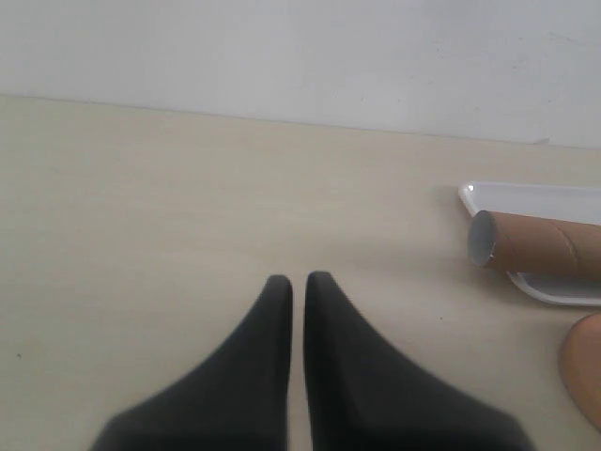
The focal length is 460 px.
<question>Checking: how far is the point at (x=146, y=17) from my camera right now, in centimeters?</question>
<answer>62.0 centimeters</answer>
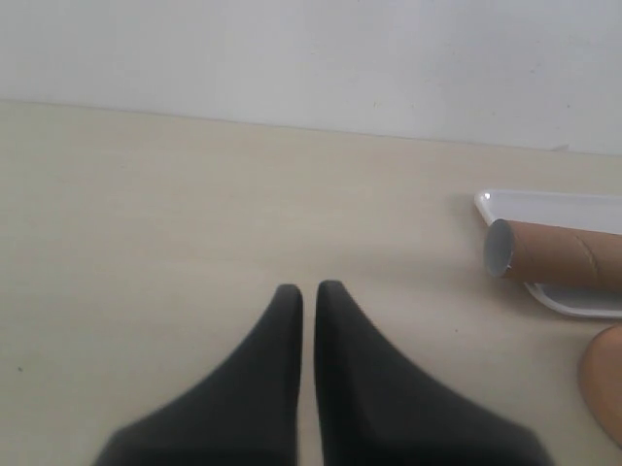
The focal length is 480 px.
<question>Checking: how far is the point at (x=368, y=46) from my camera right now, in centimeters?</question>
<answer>62.5 centimeters</answer>
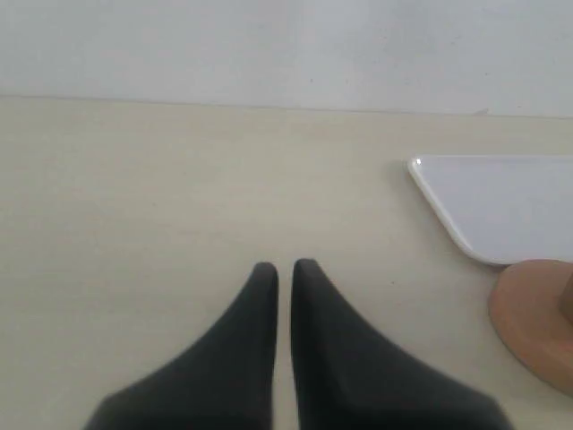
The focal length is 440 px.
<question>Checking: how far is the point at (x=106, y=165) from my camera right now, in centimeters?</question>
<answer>51.8 centimeters</answer>
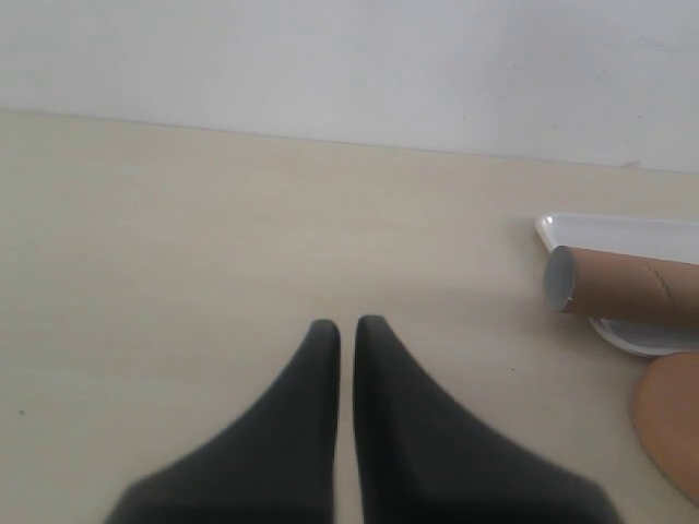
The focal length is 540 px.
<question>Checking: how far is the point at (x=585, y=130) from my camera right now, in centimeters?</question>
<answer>66.8 centimeters</answer>
